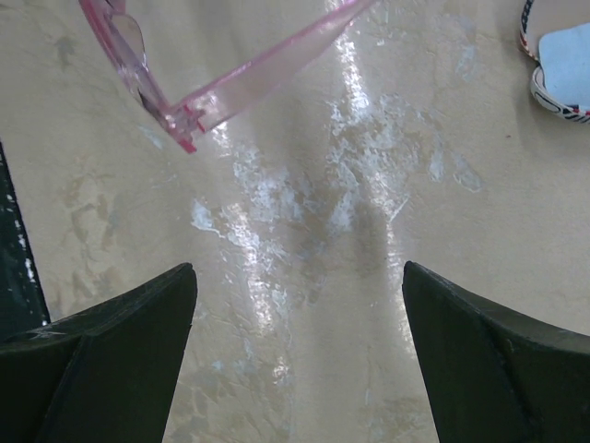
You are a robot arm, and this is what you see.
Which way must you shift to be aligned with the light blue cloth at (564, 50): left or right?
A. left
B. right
B
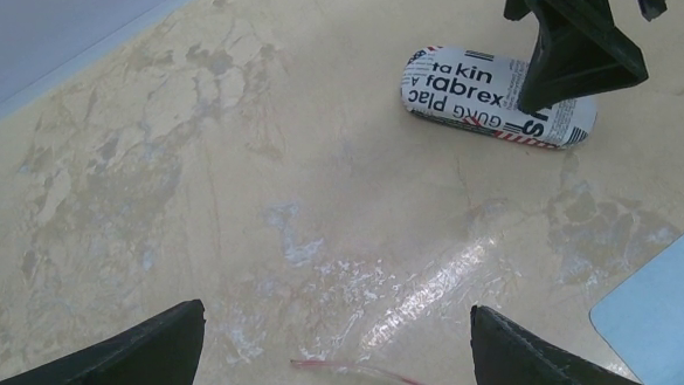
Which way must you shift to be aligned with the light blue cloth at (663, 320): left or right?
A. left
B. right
B
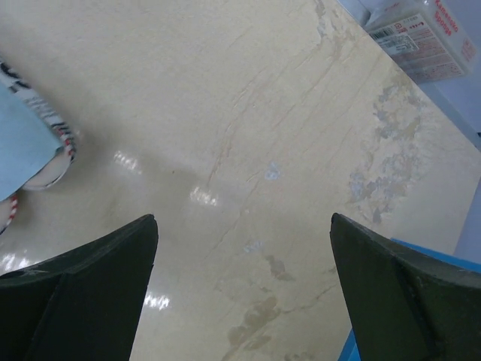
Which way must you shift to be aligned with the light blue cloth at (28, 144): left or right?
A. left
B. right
A
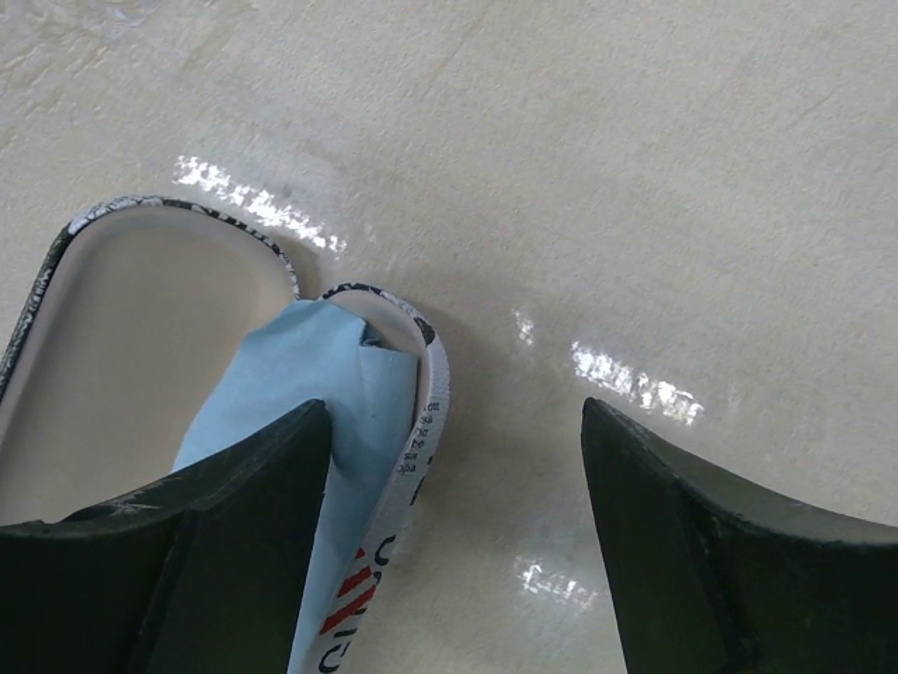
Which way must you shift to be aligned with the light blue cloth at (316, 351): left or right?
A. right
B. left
B
